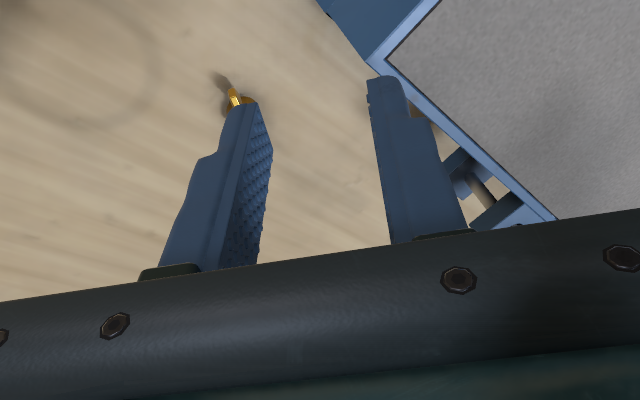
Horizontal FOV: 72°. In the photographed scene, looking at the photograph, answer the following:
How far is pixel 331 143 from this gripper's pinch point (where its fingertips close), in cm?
14.6

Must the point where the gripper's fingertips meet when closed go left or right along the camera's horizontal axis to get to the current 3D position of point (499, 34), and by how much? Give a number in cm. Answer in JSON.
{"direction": "right", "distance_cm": 6.4}

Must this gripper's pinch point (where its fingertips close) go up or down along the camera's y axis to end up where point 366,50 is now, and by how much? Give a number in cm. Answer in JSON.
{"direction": "up", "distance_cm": 2.3}

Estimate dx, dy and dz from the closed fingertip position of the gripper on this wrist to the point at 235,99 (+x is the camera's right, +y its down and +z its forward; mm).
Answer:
(-43, -24, 83)

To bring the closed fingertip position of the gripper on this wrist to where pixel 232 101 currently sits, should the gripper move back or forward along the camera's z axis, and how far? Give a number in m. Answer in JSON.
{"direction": "forward", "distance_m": 0.083}

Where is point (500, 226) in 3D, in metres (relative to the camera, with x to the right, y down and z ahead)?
(0.097, 0.014, 0.238)

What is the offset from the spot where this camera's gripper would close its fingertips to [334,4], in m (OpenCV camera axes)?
(0.007, -0.051, 0.031)

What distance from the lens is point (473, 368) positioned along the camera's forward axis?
5.0 cm

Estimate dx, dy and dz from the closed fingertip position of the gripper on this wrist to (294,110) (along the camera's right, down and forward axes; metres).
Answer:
(-0.015, -0.026, 0.120)

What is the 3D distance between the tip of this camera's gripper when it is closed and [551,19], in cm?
9.1

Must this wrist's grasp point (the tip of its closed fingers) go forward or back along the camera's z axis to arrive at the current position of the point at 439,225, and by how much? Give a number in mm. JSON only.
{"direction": "back", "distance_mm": 65}

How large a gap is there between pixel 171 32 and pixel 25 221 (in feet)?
0.50

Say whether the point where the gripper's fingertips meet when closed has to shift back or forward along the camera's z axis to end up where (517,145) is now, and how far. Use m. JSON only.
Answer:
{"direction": "forward", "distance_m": 0.048}

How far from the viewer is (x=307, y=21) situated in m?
0.24

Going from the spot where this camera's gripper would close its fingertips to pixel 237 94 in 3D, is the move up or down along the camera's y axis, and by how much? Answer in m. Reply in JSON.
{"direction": "up", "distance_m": 0.028}

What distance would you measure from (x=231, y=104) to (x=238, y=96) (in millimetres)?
14

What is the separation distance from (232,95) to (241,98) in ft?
0.07

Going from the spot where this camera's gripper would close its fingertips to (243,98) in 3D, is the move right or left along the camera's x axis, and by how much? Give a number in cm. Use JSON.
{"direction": "left", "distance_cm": 4.3}

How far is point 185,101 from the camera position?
248mm

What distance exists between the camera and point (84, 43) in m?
0.21
